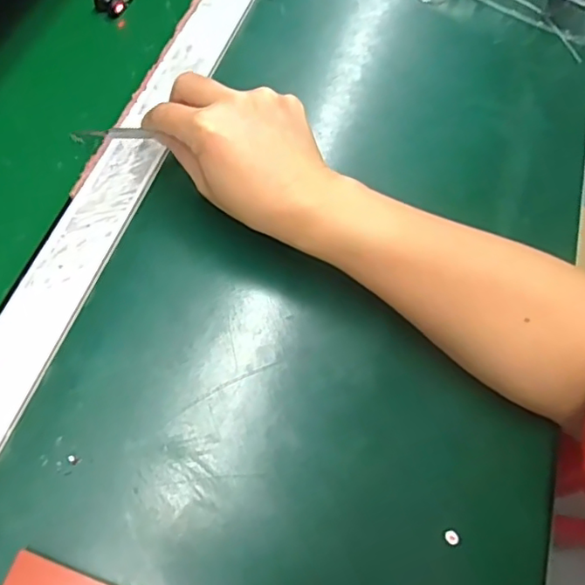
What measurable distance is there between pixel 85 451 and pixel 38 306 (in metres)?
0.093

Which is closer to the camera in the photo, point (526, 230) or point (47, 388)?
point (47, 388)

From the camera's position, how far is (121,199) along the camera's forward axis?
0.389 m

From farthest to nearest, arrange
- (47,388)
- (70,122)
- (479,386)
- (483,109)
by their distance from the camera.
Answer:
(483,109) > (70,122) > (479,386) > (47,388)

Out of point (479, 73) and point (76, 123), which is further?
point (479, 73)

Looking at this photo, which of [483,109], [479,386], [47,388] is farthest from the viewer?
[483,109]

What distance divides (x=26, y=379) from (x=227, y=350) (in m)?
0.118

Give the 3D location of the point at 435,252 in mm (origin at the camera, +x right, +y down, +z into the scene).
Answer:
(80, -23, 340)

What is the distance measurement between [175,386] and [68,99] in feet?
0.763

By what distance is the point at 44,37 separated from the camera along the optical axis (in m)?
0.431

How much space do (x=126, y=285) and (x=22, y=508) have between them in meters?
0.137

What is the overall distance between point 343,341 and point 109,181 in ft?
0.630

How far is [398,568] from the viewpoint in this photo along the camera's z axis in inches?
13.14

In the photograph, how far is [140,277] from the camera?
369 mm

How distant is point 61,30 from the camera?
43.8 cm

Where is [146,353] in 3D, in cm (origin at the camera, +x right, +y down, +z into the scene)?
(-8.9, 3.6, 35.2)

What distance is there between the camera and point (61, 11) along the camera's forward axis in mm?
442

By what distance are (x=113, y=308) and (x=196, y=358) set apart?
0.061 metres

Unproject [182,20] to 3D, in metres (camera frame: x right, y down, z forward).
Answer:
(-0.090, -0.224, 0.462)

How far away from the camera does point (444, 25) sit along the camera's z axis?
51.1 centimetres

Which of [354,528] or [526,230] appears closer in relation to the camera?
[354,528]

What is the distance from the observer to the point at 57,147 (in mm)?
398

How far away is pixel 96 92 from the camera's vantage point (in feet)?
1.395
